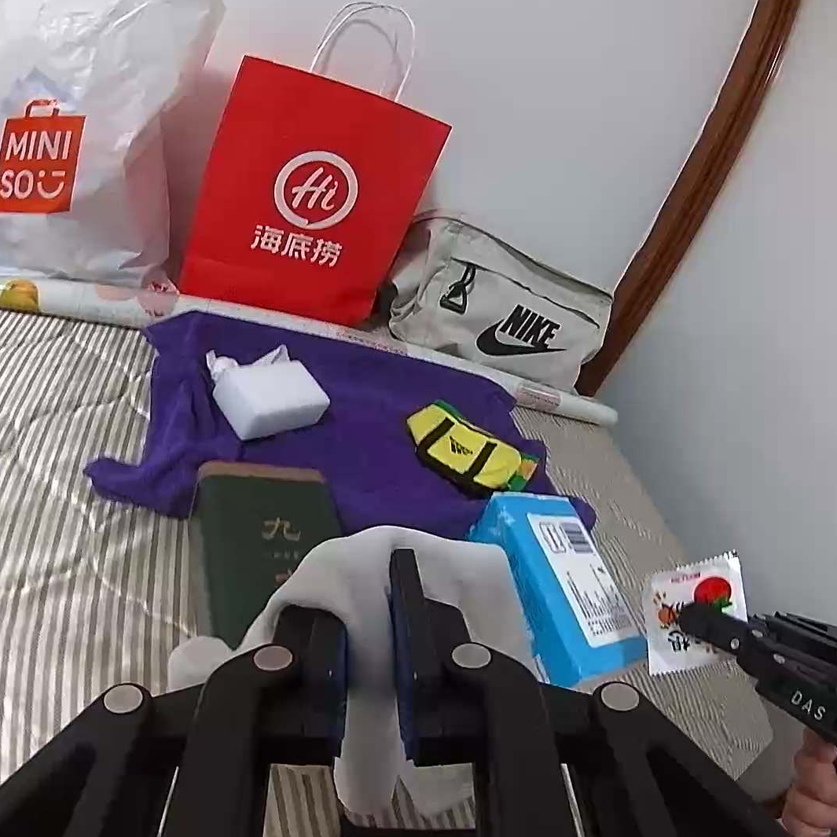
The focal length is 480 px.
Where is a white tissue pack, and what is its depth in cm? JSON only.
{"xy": [269, 398], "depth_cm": 35.7}
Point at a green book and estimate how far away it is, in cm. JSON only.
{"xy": [258, 538], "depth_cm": 23.6}
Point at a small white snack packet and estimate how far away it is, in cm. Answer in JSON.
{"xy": [669, 645], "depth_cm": 22.0}
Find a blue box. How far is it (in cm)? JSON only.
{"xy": [563, 586], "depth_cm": 30.2}
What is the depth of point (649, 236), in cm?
70.9
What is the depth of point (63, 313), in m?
0.382
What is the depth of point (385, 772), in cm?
10.3
